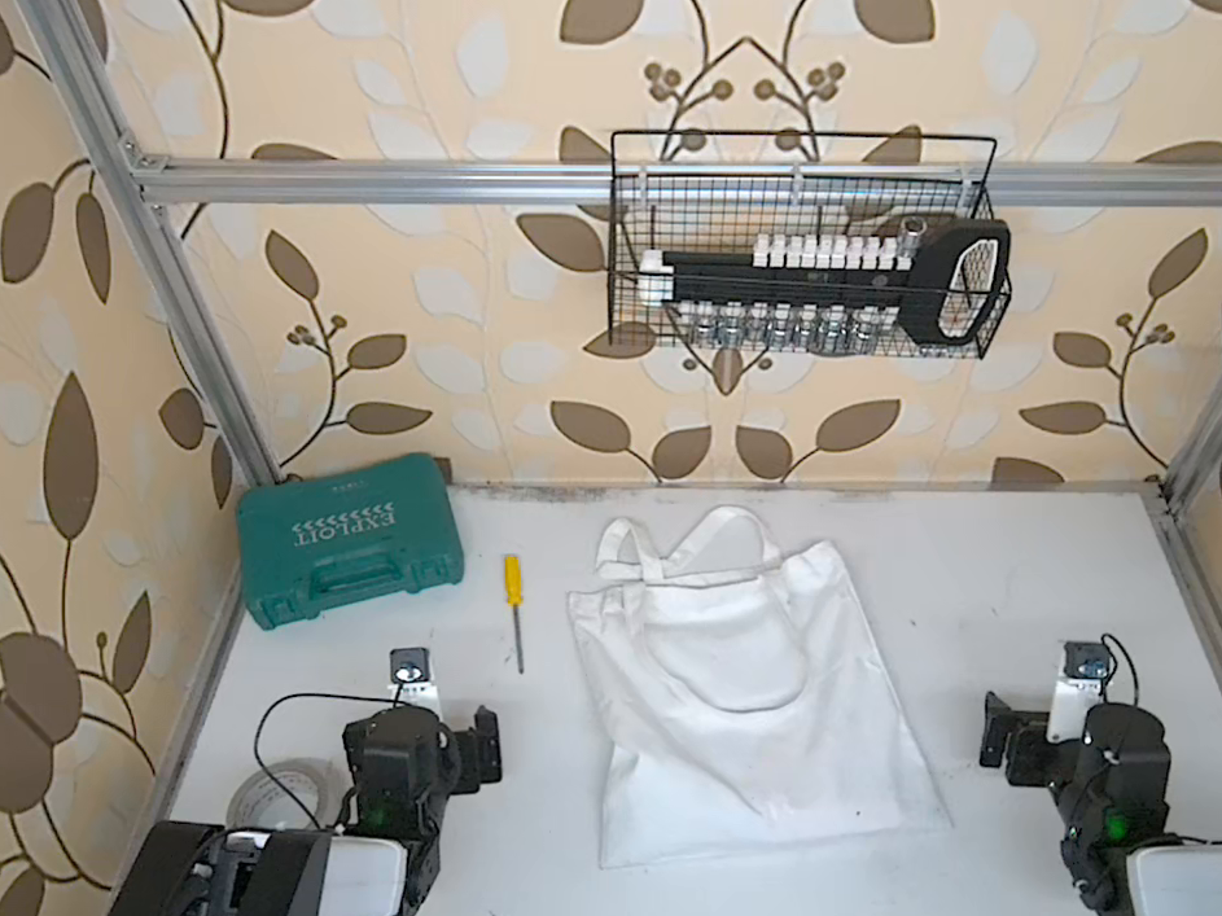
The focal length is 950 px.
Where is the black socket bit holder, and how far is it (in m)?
(941, 283), 0.858 m
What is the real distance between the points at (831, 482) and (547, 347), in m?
0.409
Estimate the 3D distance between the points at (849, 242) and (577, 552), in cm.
49.9
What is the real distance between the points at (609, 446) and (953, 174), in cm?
50.7
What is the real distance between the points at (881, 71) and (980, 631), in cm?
58.9
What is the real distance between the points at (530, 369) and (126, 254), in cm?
42.6
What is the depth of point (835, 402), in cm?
116.8
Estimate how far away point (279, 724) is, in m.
0.771
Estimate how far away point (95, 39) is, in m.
0.850
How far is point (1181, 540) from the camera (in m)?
1.228
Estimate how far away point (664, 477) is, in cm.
126.3
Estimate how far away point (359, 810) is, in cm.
74.3
